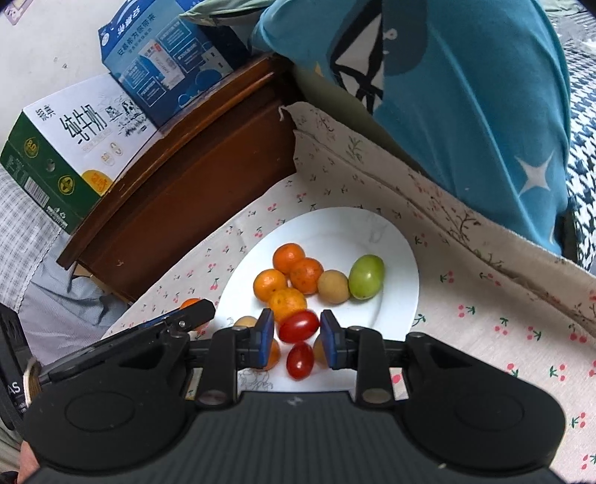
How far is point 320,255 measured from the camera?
275 mm

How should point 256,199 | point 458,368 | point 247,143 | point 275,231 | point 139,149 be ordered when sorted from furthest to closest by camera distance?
point 139,149, point 256,199, point 247,143, point 275,231, point 458,368

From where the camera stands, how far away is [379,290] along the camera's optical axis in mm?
215

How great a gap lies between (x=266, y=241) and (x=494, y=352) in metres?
0.259

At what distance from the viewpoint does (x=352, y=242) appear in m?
0.259

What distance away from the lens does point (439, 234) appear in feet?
0.613

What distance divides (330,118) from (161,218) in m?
0.291

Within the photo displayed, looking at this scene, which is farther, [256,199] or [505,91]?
[256,199]

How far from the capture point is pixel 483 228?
0.421 ft

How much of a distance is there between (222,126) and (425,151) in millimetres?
280

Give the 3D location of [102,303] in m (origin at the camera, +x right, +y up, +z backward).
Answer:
(-0.507, -0.137, -0.597)

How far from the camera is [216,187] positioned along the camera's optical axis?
38.7 cm

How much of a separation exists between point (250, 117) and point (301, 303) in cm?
25.5

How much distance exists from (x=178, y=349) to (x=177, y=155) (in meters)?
0.329

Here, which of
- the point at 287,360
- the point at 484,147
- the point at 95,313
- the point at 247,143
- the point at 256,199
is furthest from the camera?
the point at 95,313

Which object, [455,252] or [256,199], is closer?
[455,252]

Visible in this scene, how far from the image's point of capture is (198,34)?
1.211 ft

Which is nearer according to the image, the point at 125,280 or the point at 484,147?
the point at 484,147

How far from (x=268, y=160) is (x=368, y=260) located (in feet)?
0.780

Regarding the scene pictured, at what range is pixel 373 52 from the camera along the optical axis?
0.116m

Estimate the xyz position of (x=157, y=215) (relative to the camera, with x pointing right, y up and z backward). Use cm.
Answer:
(-20.9, 5.5, -38.4)

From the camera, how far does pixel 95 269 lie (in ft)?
1.330

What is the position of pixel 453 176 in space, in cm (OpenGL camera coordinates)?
(8.5, 4.0, -12.6)
